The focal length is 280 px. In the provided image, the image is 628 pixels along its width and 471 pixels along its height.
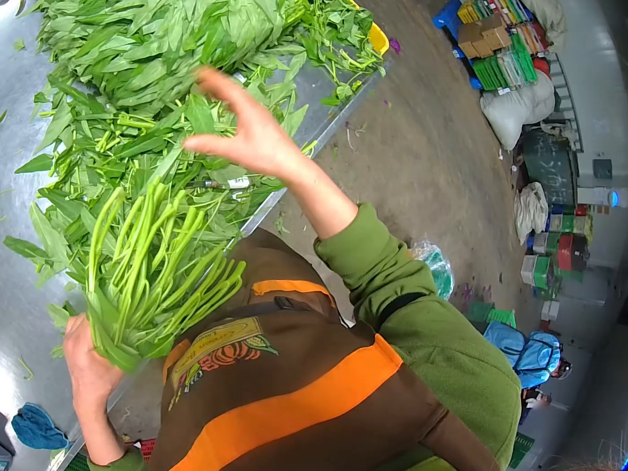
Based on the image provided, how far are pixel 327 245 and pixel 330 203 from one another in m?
0.061

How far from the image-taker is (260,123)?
0.898ft

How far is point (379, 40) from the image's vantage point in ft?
3.388

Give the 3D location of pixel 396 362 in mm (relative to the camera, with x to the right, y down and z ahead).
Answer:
(66, 95, 190)

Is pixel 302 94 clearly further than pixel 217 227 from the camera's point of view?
Yes

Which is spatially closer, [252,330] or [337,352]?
[337,352]

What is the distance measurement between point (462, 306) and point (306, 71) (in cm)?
271.3

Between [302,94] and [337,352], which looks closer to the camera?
[337,352]

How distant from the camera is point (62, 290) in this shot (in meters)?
0.382

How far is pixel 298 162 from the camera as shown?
29.3 centimetres

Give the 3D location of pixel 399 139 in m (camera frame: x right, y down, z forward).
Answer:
(0.634, -0.674, 1.857)

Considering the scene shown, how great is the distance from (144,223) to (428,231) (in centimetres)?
212.6

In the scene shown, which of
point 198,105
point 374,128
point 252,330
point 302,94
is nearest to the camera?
point 252,330

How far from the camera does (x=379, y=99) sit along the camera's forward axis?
1.743 meters

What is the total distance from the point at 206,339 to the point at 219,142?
20.5 centimetres

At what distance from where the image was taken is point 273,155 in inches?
10.99

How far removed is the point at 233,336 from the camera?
9.37 inches

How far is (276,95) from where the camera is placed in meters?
0.576

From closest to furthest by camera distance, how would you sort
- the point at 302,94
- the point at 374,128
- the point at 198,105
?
1. the point at 198,105
2. the point at 302,94
3. the point at 374,128

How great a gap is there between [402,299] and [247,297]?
21.8 cm

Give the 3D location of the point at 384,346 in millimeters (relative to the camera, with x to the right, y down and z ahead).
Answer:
(59, 89, 209)

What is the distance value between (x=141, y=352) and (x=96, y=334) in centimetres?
5.7

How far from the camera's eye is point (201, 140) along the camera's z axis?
0.896 feet
